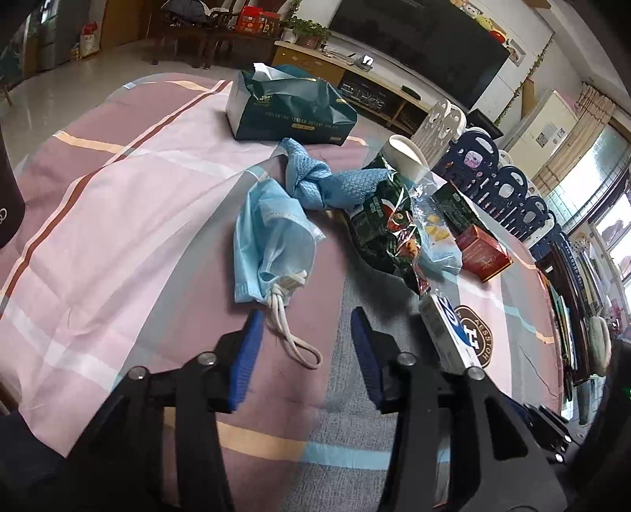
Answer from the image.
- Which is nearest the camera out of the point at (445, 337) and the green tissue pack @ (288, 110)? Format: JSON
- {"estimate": "point at (445, 337)"}
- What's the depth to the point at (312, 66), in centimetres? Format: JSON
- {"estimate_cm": 158.8}
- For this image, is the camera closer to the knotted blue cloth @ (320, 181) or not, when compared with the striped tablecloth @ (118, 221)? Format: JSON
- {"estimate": false}
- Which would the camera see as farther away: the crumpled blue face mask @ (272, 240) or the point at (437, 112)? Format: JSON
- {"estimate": "point at (437, 112)"}
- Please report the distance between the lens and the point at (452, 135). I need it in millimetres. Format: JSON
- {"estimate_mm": 1157}
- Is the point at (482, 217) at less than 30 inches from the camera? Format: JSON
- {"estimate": true}
